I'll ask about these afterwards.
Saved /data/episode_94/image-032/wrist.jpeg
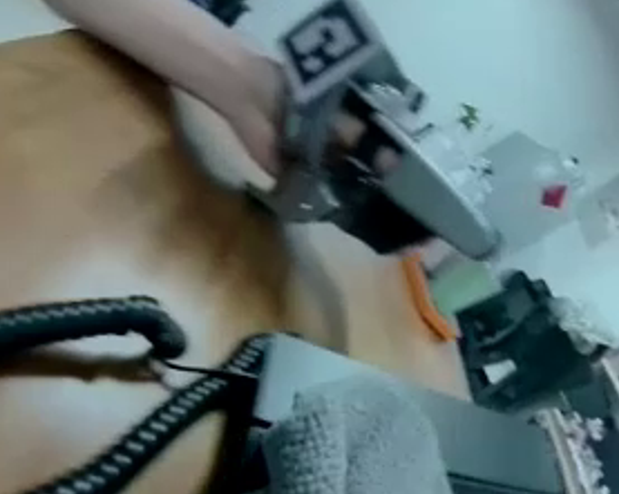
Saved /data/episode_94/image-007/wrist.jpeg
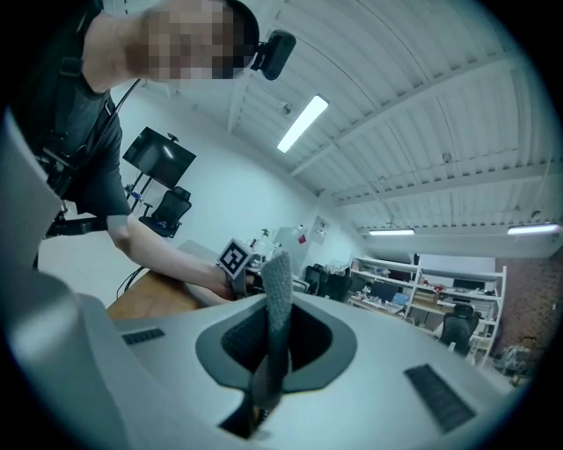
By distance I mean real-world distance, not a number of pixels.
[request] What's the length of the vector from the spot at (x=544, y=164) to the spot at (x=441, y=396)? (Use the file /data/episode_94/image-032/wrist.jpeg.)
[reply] 236.1 cm
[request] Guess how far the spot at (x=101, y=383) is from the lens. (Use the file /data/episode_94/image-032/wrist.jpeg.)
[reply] 10.0 cm
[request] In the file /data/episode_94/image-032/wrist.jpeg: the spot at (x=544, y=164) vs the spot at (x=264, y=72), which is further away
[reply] the spot at (x=544, y=164)
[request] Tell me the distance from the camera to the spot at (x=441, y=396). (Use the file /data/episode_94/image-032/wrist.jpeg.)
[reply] 15.1 cm
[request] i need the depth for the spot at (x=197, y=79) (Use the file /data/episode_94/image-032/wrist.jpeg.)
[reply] 24.0 cm
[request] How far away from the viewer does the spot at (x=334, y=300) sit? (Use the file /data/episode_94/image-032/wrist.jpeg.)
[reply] 27.2 cm
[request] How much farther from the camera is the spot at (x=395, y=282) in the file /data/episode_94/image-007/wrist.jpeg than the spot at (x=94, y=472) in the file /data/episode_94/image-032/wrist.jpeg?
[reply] 229.3 cm
